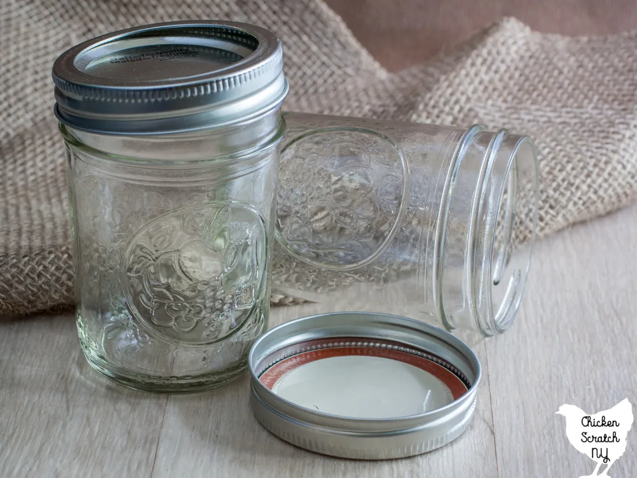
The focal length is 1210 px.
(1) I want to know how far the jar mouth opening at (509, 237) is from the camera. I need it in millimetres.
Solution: approximately 440 mm
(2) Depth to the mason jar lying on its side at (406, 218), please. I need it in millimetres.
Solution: approximately 380 mm
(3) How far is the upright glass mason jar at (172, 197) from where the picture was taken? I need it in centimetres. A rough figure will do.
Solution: approximately 34 cm
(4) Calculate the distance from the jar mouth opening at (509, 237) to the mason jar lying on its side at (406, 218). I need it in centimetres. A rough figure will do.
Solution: approximately 7 cm
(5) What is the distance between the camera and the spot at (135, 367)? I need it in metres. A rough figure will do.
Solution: approximately 0.36 m
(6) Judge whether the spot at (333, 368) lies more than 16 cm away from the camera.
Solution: yes
